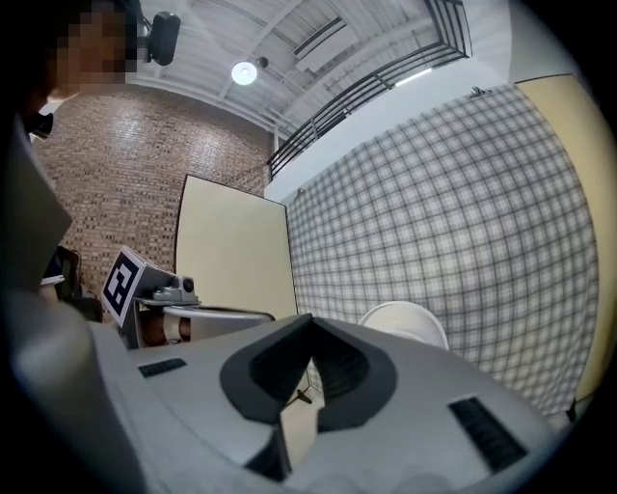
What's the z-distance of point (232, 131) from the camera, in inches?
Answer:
97.3 inches
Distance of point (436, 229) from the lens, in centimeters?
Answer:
48.5 centimeters
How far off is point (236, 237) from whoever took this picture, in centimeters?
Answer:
100.2 centimeters
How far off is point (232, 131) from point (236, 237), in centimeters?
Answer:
305.5 centimeters
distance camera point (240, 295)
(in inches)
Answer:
37.0 inches
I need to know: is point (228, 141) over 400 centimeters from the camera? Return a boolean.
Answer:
false
